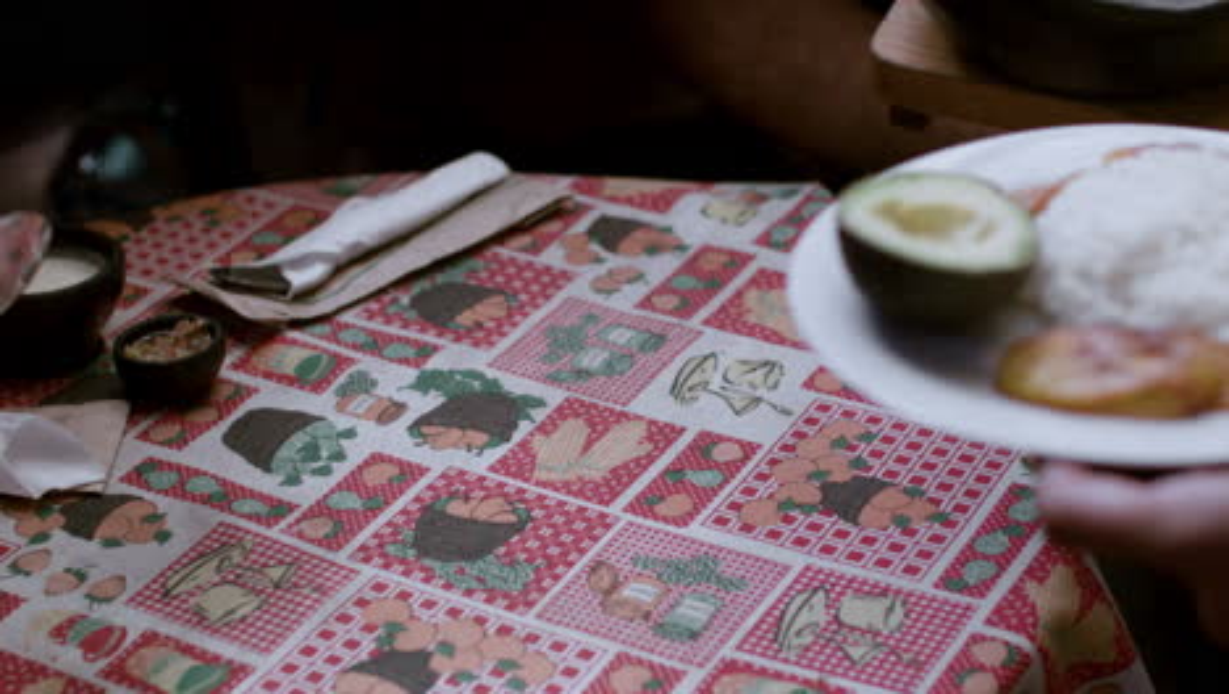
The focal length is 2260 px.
Query: Teleop here, how wide is the small black bowl at column 169, row 371 so I can set the jaws? Use metres. Digits only.
Result: 0.06
Query: The avocado half at column 936, row 245 or the folded napkin at column 384, row 243: which one is farther away from the camera?
Result: folded napkin
Query: How about the avocado half at column 936, row 245, does it exceed 0.052 metres across? Yes or no?
Result: Yes
Query: what is distance between the avocado half at column 936, row 245 and the white cloth napkin at column 366, row 227
Use metres. Digits only.
Result: 0.53
